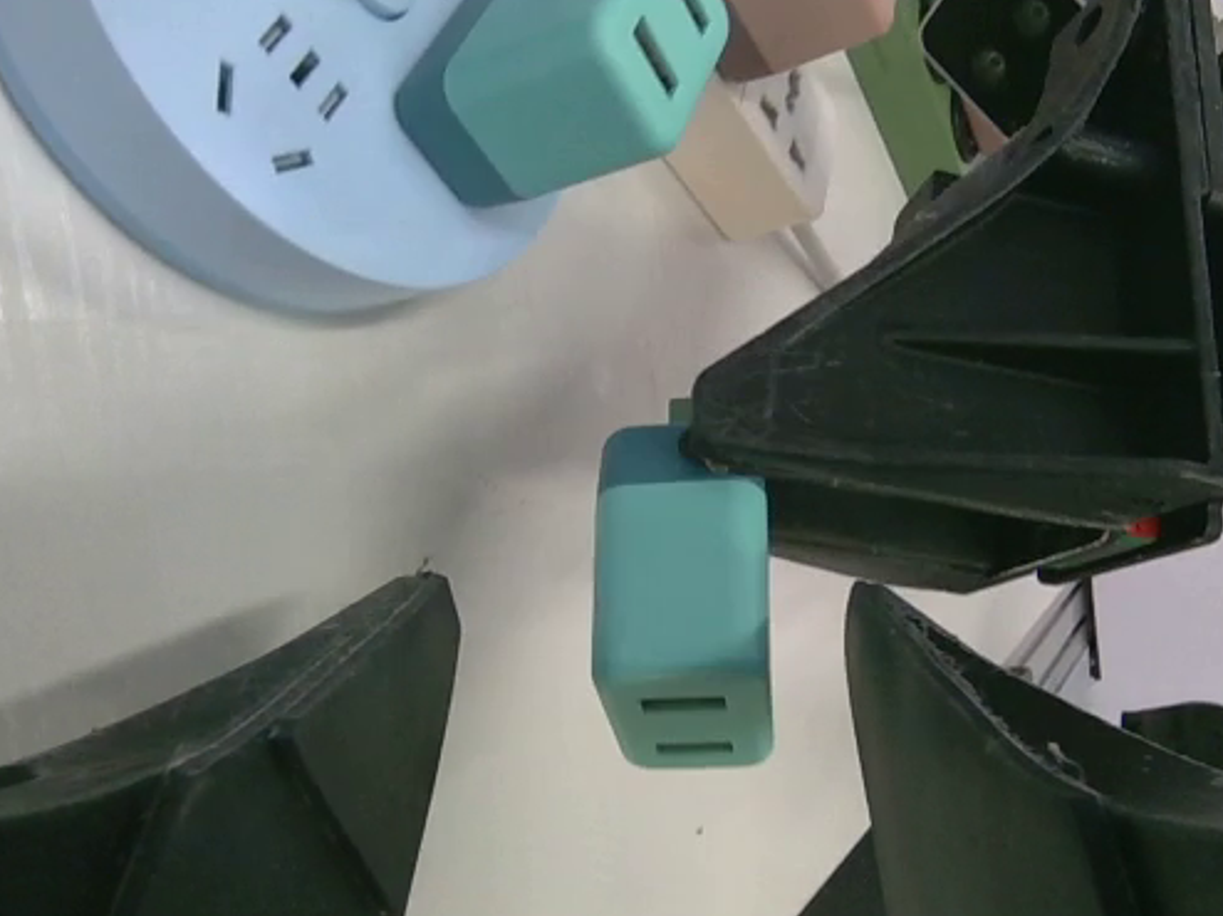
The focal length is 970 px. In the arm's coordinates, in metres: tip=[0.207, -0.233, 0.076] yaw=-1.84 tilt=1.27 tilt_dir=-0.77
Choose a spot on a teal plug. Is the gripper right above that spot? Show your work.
Teal plug: at (679, 528)
Where the gripper would land: (647, 592)
Offset right in the picture ≈ 0.000 m
Offset up in the picture ≈ 0.009 m
Picture right, in the arm's axes = (cos(yaw), sin(yaw)) = (cos(-1.84), sin(-1.84)) = (-0.266, -0.964)
Picture up, in the arm's axes = (-sin(yaw), cos(yaw)) = (0.964, -0.266)
Move = offset right × picture right + offset up × picture up = 0.000 × (-0.266, -0.964) + 0.009 × (0.964, -0.266) = (0.009, -0.002) m
Goal = tip + move = (0.207, -0.233) + (0.009, -0.002) = (0.216, -0.235) m
Length of the move = √(0.009² + (-0.002)²) = 0.009 m
Lined up (within 0.02 m)? 0.009 < 0.02, so yes
